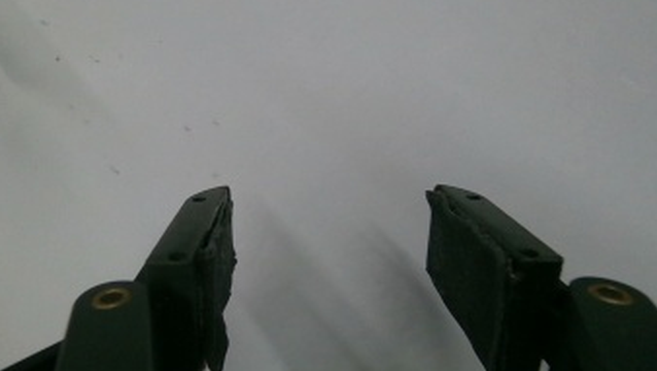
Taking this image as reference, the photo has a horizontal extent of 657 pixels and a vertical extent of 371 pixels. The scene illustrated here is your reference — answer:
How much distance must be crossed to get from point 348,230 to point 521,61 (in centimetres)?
9.1

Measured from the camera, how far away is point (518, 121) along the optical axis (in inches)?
5.66

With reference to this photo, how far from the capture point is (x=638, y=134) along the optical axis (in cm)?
14.2

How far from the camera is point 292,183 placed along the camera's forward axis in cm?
13.2

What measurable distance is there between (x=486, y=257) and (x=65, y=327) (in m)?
0.109

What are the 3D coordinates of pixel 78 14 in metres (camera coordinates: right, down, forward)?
(-0.104, -0.072, 0.168)

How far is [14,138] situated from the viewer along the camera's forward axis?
0.139m

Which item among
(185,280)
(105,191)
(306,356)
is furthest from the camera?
(105,191)

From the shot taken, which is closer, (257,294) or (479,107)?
(257,294)

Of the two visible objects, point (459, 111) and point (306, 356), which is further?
point (459, 111)

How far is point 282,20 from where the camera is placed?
0.542 ft

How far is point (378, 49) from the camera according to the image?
158 millimetres

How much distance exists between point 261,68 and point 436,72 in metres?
0.063

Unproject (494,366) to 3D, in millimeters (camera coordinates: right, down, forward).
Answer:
(27, 30, 71)

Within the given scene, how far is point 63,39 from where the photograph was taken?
16.1 cm

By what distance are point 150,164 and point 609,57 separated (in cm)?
16.4

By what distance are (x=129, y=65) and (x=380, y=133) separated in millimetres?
98

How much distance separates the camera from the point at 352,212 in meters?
0.128

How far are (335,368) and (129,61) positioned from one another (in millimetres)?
131

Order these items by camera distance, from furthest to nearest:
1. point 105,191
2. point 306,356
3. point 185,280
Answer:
point 105,191
point 306,356
point 185,280

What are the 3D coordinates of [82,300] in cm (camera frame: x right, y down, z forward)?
(-3.7, 1.7, 6.1)

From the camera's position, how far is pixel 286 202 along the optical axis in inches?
5.07
